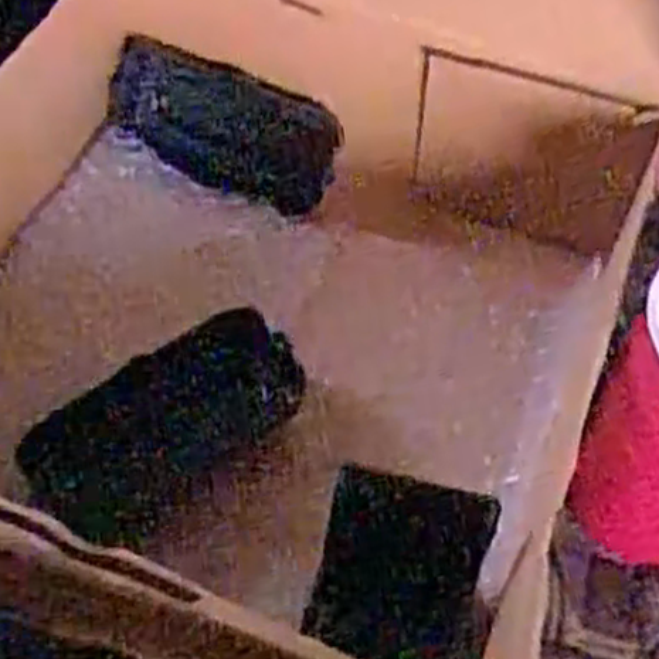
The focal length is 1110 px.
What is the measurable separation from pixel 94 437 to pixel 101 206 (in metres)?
0.139

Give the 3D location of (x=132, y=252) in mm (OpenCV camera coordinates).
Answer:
(-93, -36, 527)

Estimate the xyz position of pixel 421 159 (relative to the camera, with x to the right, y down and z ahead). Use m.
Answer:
(0.042, -0.078, 0.509)

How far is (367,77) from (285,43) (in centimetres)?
4.8

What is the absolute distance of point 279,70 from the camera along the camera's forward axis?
1.755 feet

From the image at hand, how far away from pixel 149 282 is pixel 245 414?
0.118 meters

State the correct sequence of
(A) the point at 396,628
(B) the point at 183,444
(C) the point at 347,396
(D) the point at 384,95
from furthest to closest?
(D) the point at 384,95 > (C) the point at 347,396 > (B) the point at 183,444 > (A) the point at 396,628

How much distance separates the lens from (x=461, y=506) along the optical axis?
14.81 inches

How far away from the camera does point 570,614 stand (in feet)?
1.414

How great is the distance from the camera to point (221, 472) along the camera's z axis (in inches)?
17.02

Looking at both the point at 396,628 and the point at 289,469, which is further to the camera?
the point at 289,469

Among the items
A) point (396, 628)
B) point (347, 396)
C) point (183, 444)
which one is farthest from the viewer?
point (347, 396)

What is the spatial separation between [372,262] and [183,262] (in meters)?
0.090

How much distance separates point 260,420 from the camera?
43.8cm

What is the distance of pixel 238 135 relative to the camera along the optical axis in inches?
20.63

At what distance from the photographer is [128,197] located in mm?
525

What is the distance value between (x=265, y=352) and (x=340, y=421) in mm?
67

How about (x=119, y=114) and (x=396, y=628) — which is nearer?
(x=396, y=628)

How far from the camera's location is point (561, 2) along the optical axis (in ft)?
1.769

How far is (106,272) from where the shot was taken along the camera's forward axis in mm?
523

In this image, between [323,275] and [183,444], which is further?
[323,275]

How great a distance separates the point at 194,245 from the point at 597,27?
9.19 inches

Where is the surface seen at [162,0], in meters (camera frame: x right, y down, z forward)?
(-0.078, -0.152, 0.506)
